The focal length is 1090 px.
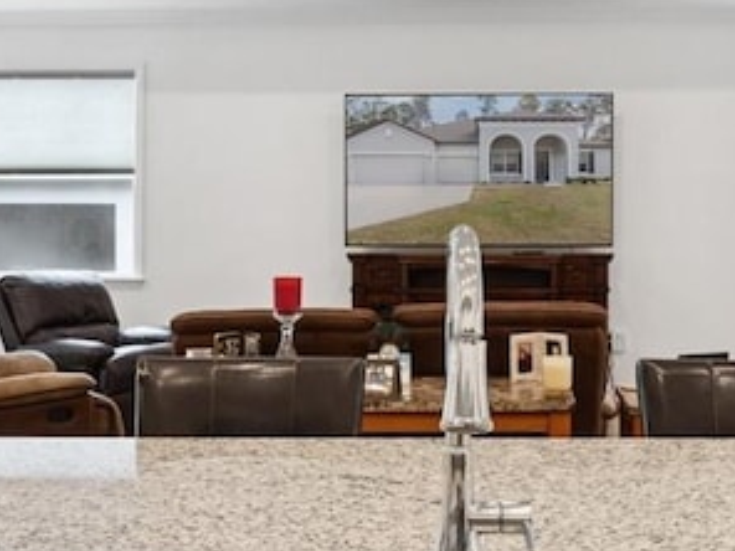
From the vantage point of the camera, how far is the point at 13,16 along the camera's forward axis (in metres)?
6.74

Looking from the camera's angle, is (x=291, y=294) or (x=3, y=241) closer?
(x=291, y=294)

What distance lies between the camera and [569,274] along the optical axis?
248 inches

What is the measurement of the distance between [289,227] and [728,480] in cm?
550

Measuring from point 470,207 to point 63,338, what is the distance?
7.88 feet

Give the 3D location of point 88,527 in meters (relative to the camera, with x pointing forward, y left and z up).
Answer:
(1.18, 0.29, -0.26)

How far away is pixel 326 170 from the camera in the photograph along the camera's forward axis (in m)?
6.69

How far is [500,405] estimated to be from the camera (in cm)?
345

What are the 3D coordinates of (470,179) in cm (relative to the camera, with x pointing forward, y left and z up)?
(647, -62, 57)

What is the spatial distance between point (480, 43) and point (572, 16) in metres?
0.57

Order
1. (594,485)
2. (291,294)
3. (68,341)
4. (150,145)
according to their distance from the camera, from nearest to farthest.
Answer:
(594,485)
(291,294)
(68,341)
(150,145)

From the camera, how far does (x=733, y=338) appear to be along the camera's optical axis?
255 inches

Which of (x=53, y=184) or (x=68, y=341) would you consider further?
(x=53, y=184)

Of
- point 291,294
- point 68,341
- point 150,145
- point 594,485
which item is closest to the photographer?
point 594,485

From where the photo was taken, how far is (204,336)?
415cm

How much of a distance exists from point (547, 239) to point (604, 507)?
17.3ft

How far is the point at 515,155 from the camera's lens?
641 centimetres

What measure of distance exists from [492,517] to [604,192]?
18.3ft

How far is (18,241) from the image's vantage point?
278 inches

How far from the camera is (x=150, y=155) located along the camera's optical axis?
22.4 ft

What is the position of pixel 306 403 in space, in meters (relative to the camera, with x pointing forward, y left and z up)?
(1.95, 0.10, -0.22)

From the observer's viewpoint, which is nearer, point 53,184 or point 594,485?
point 594,485

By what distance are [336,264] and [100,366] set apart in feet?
5.53
